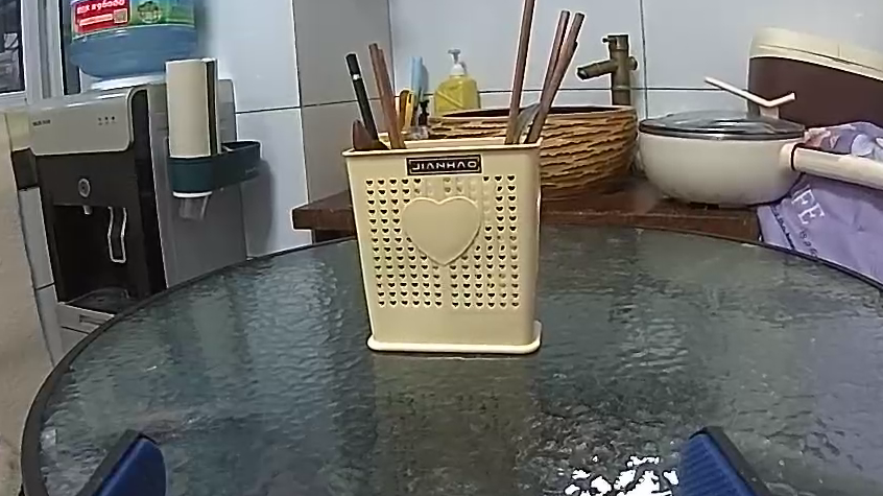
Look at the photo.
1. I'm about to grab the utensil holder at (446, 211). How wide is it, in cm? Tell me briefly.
About 13.3cm, judging by the image.
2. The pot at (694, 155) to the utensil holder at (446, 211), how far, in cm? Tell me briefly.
Approximately 58.5cm.
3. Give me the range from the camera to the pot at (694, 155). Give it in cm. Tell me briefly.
Estimated at 88.3cm.
